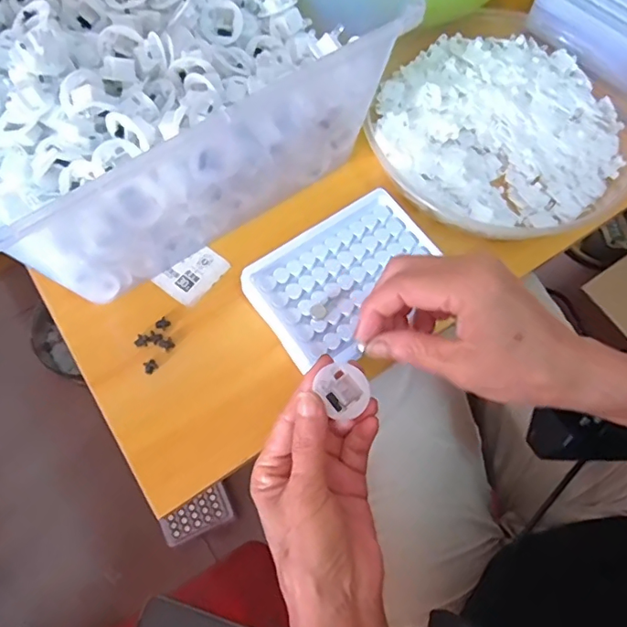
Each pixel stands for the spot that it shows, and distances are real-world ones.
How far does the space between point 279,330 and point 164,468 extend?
121 millimetres

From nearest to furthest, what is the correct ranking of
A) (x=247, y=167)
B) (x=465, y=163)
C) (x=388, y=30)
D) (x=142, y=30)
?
(x=388, y=30) < (x=247, y=167) < (x=142, y=30) < (x=465, y=163)

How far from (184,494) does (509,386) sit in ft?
0.715

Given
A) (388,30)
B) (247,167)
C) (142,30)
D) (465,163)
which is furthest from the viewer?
(465,163)

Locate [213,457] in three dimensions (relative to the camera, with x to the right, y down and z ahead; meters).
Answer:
(-0.069, 0.099, 0.351)

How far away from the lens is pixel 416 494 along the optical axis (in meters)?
0.388

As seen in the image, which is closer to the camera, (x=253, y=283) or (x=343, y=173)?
(x=253, y=283)

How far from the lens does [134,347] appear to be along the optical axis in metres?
0.373

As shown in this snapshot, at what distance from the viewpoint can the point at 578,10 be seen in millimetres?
466

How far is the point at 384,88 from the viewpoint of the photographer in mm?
455

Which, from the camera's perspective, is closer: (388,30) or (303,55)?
(388,30)

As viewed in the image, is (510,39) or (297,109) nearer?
(297,109)

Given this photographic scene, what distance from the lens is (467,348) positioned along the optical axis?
0.854ft

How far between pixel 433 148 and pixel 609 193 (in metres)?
0.151

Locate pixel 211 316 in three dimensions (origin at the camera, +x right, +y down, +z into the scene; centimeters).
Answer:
(-7.7, 0.2, 38.7)

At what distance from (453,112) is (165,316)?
294 millimetres

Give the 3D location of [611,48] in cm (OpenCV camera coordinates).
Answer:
(26.9, -23.8, 46.1)

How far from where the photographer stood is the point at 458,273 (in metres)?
0.250

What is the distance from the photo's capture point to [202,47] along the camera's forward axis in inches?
15.02

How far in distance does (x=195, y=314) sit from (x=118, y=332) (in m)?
0.057

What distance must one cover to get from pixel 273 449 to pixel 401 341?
0.314 feet

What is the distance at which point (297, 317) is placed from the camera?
0.360 metres

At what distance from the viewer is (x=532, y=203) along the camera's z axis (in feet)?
1.396
